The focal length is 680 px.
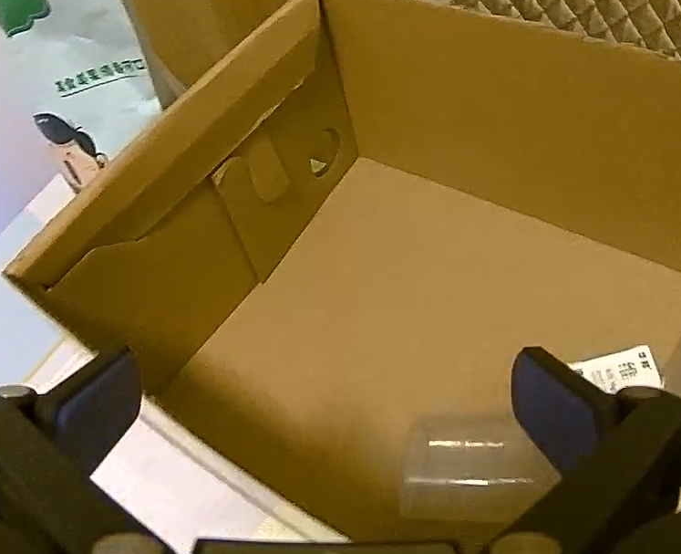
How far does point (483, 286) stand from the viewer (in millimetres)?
347

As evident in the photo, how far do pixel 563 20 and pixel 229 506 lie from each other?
60.2cm

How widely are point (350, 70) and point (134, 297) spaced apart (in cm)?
16.6

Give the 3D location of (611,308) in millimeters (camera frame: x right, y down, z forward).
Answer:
(135, 18, 323)

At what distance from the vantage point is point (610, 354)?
27.9 cm

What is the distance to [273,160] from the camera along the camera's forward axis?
33.6 cm

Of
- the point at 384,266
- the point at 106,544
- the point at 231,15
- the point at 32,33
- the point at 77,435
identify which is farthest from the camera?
the point at 231,15

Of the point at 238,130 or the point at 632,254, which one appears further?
the point at 632,254

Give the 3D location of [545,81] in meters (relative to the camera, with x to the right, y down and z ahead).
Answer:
(0.091, -0.085, 0.283)

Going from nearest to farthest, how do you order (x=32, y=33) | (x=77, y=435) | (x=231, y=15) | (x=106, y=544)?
(x=106, y=544) → (x=77, y=435) → (x=32, y=33) → (x=231, y=15)

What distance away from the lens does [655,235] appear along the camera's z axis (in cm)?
31.5

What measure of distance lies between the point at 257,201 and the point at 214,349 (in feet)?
0.27

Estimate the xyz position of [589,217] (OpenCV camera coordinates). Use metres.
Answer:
(0.129, -0.029, 0.336)

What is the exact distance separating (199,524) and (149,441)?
54 millimetres

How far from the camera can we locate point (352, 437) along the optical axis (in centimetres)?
31.2

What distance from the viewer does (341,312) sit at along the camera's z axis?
354 mm

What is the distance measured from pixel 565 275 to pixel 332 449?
0.483 ft

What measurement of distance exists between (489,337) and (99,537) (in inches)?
11.09

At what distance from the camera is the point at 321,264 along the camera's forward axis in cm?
37.4

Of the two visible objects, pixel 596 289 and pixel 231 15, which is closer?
pixel 596 289

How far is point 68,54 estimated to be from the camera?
280 millimetres

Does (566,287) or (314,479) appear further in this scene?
(566,287)

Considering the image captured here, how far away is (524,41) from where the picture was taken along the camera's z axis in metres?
0.27
